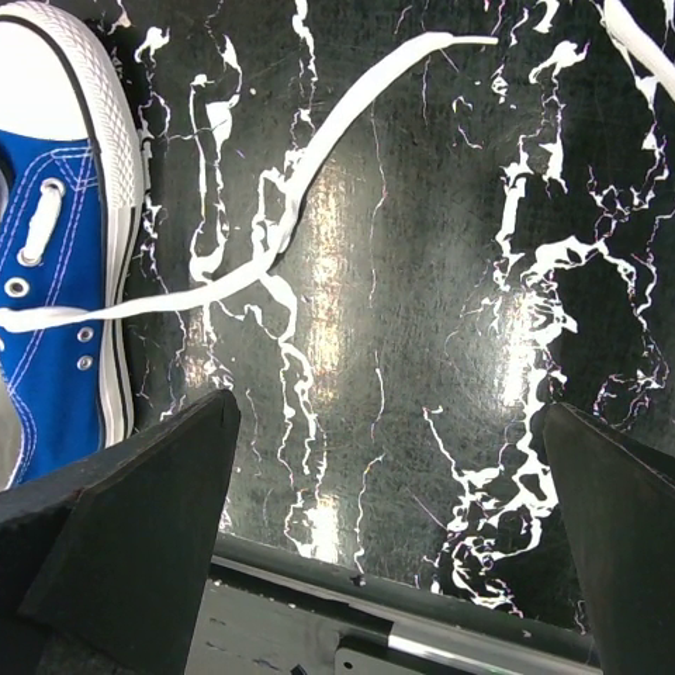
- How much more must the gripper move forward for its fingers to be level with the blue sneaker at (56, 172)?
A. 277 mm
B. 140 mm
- B
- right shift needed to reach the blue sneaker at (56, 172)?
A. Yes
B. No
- B
